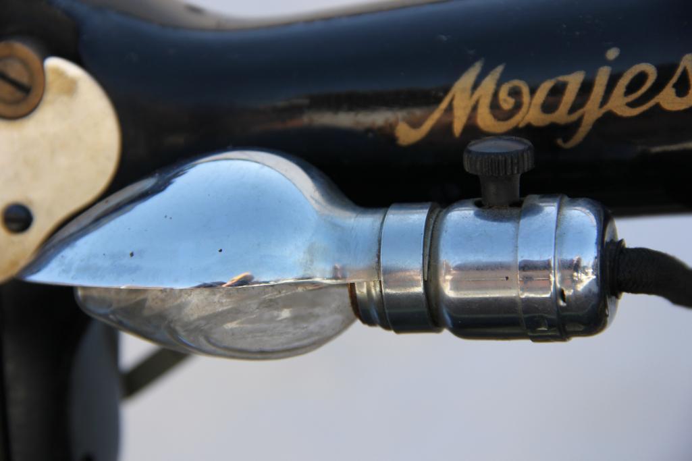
For the cylindrical chrome body, the width is 0.03 metres.
The 3D distance between the cylindrical chrome body seen at [497, 270] and the black screw seen at [499, 167] comes to 0.02 metres.
From the lens, the cylindrical chrome body is about 0.33 metres away.
The estimated length of the cylindrical chrome body is 0.05 metres.
The black screw seen at [499, 167] is at a depth of 0.33 metres.
